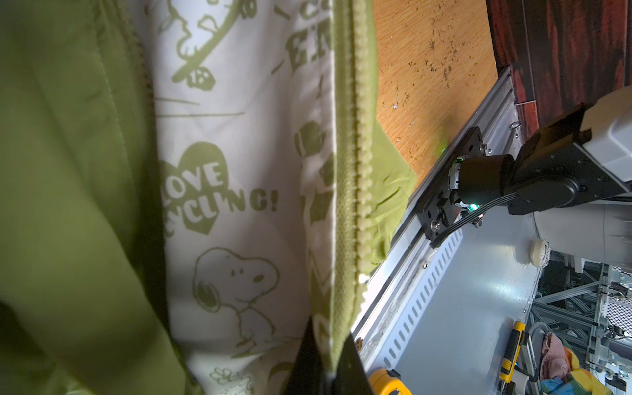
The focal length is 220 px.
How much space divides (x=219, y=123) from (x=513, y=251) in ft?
2.142

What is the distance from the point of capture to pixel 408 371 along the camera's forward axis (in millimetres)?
280

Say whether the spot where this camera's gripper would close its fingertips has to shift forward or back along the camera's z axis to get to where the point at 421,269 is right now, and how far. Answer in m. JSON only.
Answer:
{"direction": "forward", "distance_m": 0.194}

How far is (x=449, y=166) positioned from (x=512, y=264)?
0.373 m

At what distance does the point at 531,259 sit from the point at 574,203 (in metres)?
0.501

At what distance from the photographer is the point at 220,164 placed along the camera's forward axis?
9.0 cm

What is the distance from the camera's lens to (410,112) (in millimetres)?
272

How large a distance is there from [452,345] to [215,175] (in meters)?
0.418

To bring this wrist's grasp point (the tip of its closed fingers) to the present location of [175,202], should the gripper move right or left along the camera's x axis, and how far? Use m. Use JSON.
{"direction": "left", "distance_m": 0.064}

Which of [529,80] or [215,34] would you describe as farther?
[529,80]

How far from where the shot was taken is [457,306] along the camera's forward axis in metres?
0.356

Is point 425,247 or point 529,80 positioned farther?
point 529,80

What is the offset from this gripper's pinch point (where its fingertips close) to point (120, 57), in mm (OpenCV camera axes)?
(-87, -108, 0)

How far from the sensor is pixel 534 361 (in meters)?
0.585

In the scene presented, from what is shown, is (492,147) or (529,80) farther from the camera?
(529,80)

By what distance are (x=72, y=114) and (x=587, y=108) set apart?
36.2 centimetres

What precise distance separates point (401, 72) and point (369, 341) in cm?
28.4

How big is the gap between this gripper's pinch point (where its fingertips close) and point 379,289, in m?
0.170

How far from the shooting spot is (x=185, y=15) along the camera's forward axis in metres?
0.084

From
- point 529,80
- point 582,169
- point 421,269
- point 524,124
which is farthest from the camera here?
point 524,124

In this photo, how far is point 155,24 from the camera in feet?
0.286

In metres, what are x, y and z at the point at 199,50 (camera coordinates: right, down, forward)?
(-0.048, -0.054, 0.084)

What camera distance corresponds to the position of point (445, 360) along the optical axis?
0.338m

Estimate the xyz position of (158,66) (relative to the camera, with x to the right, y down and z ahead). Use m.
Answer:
(-0.067, -0.050, 0.088)

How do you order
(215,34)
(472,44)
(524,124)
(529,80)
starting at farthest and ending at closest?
(524,124)
(529,80)
(472,44)
(215,34)

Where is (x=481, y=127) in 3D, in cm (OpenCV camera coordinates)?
(26.9, -12.0, 38.5)

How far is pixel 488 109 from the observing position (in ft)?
1.322
